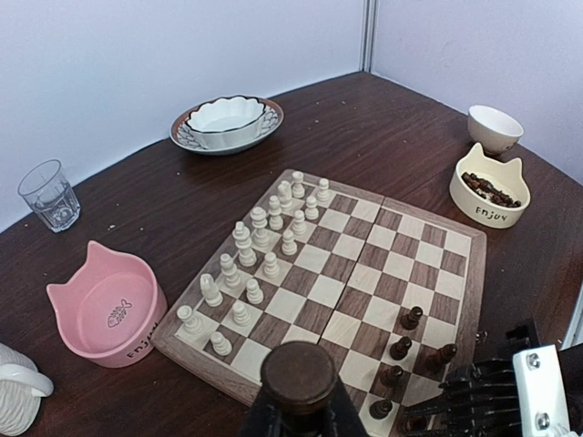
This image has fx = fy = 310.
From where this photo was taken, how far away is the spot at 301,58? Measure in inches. Approximately 26.9 in.
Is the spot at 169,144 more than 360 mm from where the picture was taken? Yes
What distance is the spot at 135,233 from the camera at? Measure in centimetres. I'd estimate 38.3 cm.
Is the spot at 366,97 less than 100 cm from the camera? Yes
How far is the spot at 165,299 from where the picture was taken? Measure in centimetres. Looks like 30.3 cm.
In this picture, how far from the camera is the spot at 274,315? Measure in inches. 10.9 in, roughly.
